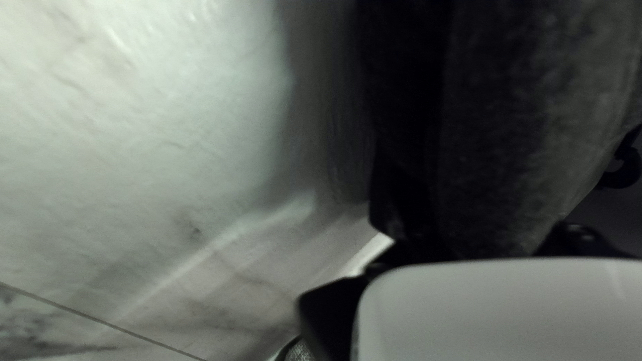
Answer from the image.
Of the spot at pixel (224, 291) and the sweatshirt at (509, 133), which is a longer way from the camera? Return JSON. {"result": "spot at pixel (224, 291)"}
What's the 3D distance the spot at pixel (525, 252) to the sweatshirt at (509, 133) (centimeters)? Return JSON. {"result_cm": 3.8}
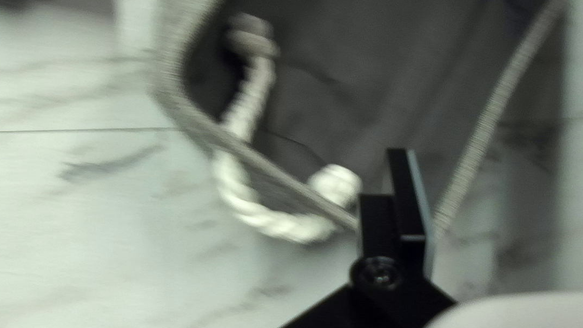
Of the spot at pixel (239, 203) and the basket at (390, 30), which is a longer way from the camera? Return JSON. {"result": "basket at (390, 30)"}
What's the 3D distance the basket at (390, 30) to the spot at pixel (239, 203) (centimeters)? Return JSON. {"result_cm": 21.0}
